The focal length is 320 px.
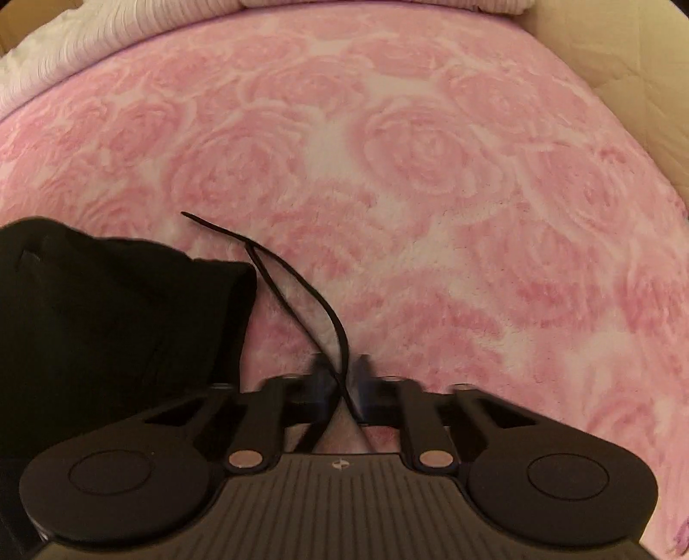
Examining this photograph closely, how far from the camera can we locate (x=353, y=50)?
259 mm

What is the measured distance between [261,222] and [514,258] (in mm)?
138

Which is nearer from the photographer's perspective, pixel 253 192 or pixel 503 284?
pixel 503 284

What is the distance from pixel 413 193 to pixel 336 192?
0.142ft

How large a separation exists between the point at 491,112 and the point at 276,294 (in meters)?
0.21

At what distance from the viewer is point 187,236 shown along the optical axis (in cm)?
17.1

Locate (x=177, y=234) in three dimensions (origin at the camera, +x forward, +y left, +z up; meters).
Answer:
(0.173, 0.096, 0.035)

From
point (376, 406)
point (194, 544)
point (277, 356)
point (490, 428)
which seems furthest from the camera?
point (277, 356)

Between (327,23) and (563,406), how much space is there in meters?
0.46

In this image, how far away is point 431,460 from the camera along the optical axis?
0.06 m

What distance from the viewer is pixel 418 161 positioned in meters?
0.18

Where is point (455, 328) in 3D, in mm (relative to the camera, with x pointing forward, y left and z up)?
(144, -54, -16)

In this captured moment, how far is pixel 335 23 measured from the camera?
0.30m

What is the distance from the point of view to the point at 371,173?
0.18m

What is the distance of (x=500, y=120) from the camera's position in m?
0.20

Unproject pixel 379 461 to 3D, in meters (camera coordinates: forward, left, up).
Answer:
(0.058, -0.008, -0.033)

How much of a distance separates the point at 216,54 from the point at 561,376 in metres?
0.44

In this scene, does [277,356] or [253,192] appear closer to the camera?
[277,356]

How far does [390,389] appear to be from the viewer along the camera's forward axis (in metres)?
0.09

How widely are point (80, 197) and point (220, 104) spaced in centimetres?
14.7

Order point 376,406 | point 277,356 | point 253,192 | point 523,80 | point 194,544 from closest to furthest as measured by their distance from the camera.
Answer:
point 194,544, point 376,406, point 277,356, point 253,192, point 523,80

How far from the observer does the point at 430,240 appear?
0.16 m

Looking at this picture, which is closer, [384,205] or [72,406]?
[72,406]
